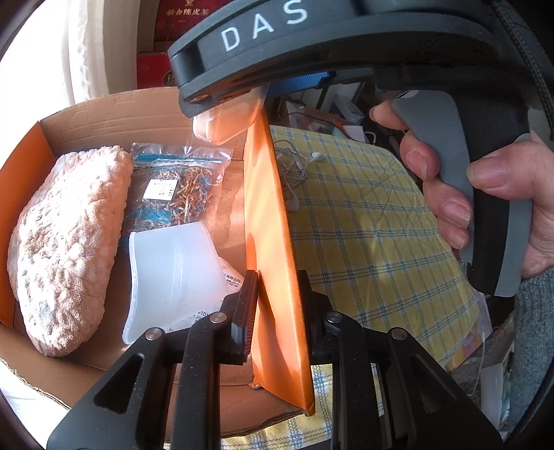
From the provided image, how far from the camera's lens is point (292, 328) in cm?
7.3

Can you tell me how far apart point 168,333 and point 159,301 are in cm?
2.8

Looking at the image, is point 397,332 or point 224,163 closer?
point 397,332

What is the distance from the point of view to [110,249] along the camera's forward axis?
0.422ft

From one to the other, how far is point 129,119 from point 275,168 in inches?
7.68

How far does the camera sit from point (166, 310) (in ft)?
0.31

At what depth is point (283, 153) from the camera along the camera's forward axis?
0.29 metres

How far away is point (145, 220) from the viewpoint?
0.524ft

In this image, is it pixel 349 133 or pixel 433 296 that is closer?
pixel 433 296

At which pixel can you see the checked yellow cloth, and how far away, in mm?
(374, 225), 253 mm

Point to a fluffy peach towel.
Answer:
(69, 242)

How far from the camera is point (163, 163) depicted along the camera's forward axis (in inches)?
7.87

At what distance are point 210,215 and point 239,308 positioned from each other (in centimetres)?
12.9

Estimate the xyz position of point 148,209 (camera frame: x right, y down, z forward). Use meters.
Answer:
(-0.113, -0.011, 0.165)

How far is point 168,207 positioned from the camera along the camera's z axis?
0.557 ft

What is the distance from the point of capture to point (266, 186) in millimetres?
121

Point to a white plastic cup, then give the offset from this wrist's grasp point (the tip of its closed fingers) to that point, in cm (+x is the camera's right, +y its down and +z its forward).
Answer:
(170,277), offset (-5.3, -0.7, -3.4)

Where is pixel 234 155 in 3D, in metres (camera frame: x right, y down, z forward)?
(-0.048, -0.078, 0.235)

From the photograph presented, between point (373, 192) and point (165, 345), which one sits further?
point (373, 192)

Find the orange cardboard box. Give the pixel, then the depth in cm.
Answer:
(274, 242), 10.2 cm

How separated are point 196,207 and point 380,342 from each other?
172 millimetres
